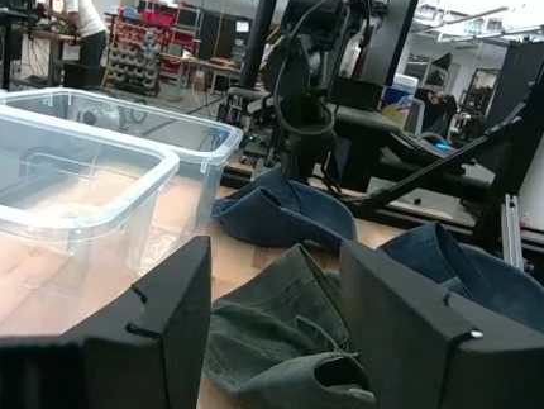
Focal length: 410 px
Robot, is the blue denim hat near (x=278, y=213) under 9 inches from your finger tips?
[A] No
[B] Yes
[A] No
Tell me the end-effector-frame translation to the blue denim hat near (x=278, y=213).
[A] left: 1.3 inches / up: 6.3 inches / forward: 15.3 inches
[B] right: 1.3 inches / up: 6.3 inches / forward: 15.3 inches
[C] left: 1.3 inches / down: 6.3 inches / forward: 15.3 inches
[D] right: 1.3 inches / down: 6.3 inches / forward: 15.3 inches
[D] right: 1.3 inches / down: 6.3 inches / forward: 15.3 inches
